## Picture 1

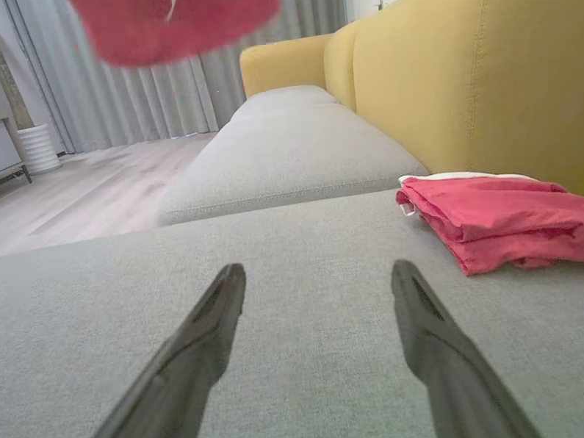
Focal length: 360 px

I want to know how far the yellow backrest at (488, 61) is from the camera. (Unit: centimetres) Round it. 55
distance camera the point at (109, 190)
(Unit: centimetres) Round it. 220
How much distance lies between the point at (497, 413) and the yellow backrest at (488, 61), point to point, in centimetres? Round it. 63
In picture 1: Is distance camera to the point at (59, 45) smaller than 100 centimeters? No
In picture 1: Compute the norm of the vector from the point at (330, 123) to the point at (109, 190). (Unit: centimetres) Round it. 164
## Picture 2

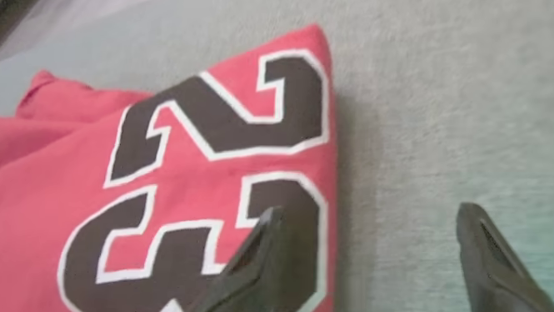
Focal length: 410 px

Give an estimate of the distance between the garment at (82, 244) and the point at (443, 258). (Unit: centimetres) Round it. 10
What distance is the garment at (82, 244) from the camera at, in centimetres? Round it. 13
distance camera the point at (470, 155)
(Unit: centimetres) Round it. 12
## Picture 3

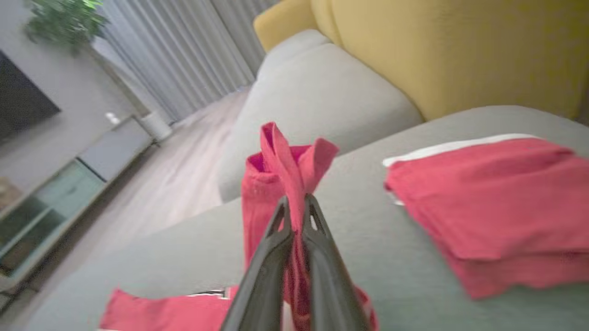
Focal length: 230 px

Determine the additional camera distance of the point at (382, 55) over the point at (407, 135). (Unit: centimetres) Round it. 28
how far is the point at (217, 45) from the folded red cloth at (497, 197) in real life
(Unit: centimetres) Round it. 371
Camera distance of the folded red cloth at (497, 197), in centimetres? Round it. 17
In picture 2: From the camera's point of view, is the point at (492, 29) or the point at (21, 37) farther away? point at (21, 37)
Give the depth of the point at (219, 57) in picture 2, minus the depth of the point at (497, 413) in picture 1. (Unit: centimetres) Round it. 17
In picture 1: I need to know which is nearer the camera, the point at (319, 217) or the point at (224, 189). point at (319, 217)
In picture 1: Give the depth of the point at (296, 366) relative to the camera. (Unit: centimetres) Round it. 22
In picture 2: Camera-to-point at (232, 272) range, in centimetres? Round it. 9
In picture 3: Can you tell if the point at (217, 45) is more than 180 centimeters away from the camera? Yes
